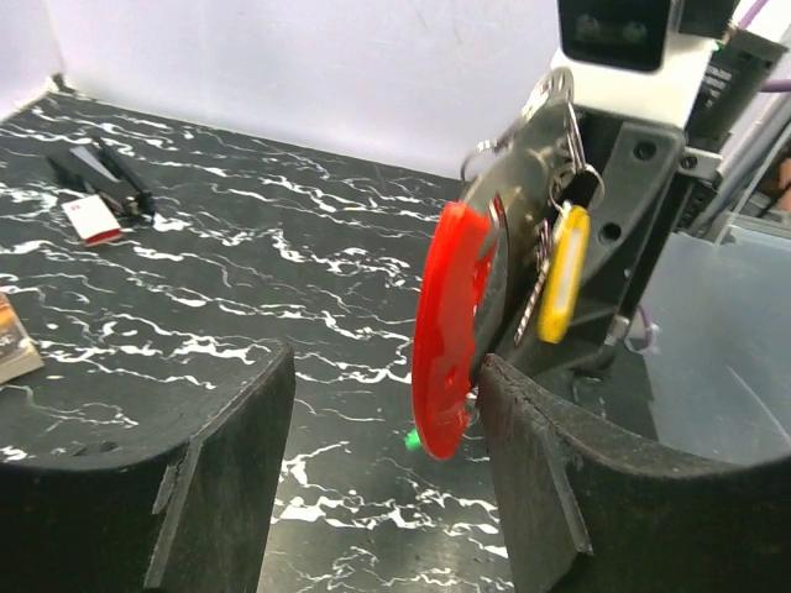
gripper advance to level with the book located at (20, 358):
13 cm
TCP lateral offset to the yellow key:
right 6 cm
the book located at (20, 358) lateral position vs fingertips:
left 30 cm
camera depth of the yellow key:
17 cm
